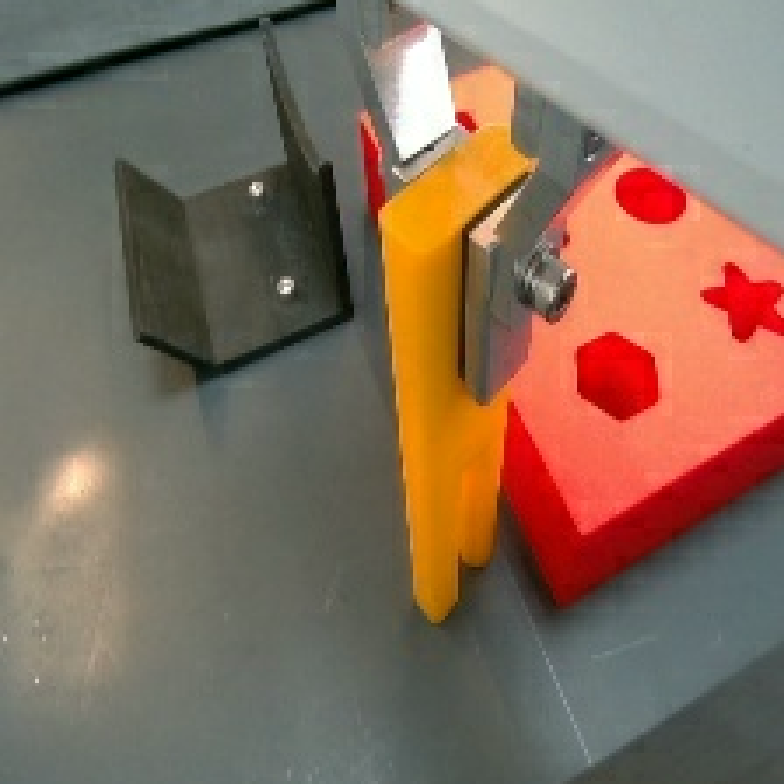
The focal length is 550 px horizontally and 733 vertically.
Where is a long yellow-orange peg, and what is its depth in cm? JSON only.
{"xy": [453, 449], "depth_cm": 17.6}
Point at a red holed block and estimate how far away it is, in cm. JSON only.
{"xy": [691, 362], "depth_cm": 22.4}
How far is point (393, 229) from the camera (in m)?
0.124
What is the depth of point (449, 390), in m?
0.157
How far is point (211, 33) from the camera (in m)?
0.457
